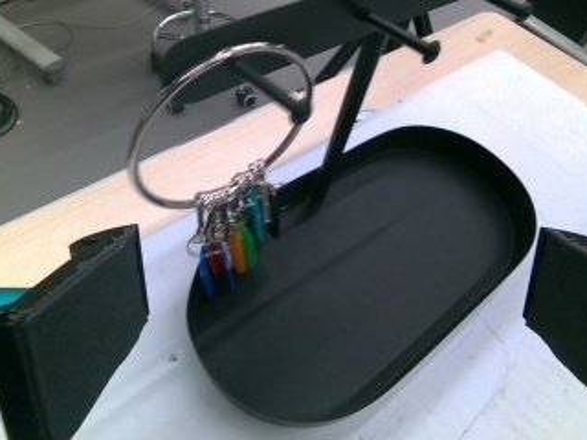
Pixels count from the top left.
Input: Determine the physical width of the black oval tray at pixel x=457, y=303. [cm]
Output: 13 centimeters
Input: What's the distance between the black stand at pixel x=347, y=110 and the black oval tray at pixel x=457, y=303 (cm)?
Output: 17 centimeters
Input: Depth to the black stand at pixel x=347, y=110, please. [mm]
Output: 246 millimeters
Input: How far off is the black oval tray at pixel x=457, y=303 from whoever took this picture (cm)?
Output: 30 centimeters
